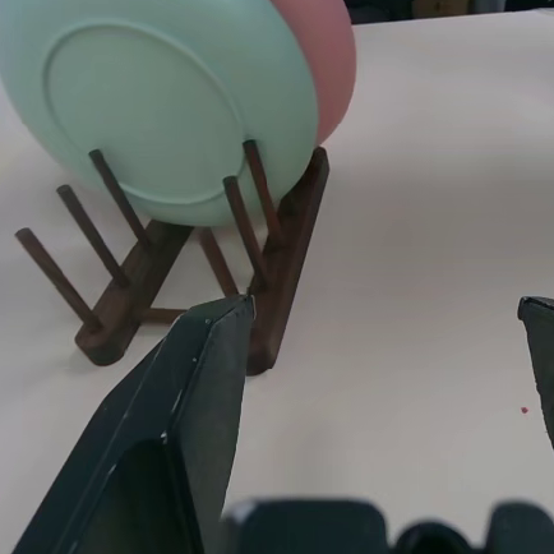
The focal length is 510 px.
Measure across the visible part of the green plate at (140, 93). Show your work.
Actual span ≈ 16.6 cm
Opposite edges: (8, 93), (314, 93)
Apparent span = 314 - 8 = 306 px
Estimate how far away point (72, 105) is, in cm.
26.5
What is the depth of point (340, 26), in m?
0.27
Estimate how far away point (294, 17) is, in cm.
24.6
